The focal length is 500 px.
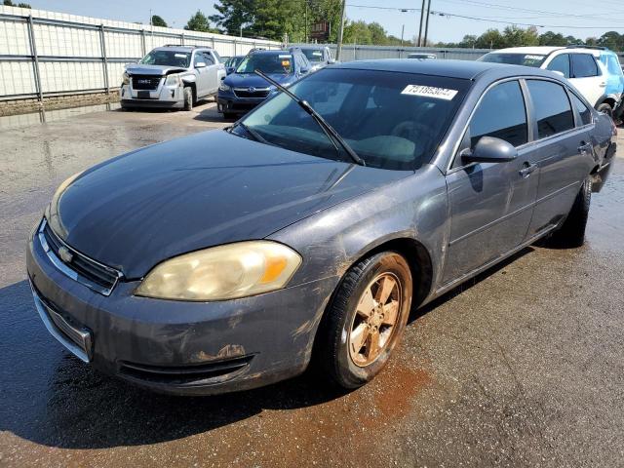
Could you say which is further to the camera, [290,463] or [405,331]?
[405,331]

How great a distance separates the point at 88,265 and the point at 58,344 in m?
0.98

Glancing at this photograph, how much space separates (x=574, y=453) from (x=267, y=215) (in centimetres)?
173

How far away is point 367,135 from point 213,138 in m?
1.06

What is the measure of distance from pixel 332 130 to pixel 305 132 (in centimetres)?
23

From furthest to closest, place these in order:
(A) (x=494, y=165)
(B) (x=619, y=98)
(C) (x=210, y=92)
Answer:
(C) (x=210, y=92), (B) (x=619, y=98), (A) (x=494, y=165)

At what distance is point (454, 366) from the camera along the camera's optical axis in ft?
9.35

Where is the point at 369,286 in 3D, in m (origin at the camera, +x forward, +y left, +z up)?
(2.38, -0.27, -0.25)

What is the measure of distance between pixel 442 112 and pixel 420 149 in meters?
0.34

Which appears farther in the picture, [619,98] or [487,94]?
[619,98]

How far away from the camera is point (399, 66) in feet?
11.5

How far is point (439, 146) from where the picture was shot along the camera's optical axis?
2.84 meters

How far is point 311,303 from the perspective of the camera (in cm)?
214

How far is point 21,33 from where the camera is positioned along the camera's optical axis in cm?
1355

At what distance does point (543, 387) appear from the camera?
8.83 feet

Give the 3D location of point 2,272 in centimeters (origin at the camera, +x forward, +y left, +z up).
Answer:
(366, 226, -28)

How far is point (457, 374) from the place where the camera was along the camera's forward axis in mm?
2768

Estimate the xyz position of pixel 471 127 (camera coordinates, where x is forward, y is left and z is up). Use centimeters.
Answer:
(302, -96, 64)

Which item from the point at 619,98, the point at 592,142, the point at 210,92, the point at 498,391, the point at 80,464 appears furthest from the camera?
the point at 210,92

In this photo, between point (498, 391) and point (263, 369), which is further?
point (498, 391)

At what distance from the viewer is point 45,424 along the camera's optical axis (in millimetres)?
2229

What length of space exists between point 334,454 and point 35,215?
4.07 m

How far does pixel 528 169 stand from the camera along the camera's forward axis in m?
3.44
